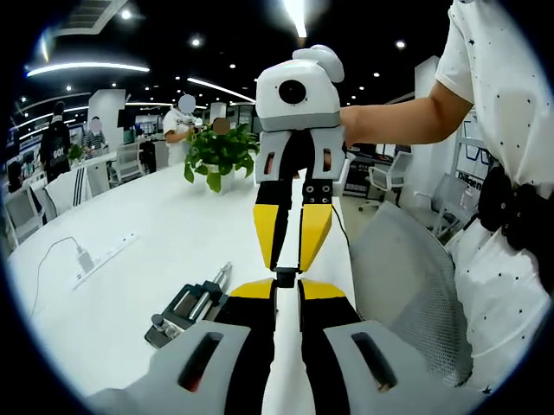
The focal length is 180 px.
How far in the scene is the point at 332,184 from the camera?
13.9 centimetres

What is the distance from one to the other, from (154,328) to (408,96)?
512.9cm

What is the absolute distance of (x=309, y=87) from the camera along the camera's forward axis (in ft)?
0.413

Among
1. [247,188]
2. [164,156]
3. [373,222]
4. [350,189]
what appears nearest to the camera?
[373,222]

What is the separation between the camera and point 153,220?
0.499 metres

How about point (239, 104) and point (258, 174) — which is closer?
point (258, 174)

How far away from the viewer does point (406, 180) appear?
2.157 metres

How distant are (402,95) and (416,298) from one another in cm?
508.1

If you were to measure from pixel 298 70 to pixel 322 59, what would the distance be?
37mm

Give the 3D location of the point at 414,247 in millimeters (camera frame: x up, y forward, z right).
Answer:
(-84, 269, 241)

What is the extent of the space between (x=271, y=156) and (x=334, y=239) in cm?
41.0

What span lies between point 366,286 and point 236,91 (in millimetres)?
6062

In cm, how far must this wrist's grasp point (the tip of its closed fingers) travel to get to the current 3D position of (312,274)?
28.4

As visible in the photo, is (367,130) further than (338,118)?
Yes

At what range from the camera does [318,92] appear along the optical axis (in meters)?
0.129

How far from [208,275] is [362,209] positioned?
7.980 feet

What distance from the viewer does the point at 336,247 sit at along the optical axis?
0.474 meters

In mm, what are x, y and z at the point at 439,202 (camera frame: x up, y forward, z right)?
(-5, 1508, 1746)

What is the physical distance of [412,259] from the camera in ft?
0.846

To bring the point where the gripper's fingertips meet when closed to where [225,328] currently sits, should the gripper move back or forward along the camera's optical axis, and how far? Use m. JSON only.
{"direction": "back", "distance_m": 0.059}

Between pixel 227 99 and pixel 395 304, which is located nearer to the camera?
pixel 395 304

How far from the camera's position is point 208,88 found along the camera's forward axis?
4.598m

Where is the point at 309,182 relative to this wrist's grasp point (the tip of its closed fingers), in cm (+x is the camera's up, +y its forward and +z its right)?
(7.4, 2.5, 1.6)

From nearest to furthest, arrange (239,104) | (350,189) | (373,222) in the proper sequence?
(373,222) → (350,189) → (239,104)

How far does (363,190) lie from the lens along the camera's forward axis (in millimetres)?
2826

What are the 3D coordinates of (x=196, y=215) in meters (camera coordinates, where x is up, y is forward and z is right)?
(-0.045, 0.569, -0.296)

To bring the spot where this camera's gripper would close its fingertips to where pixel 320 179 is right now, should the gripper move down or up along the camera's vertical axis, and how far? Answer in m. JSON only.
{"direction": "up", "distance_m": 0.076}
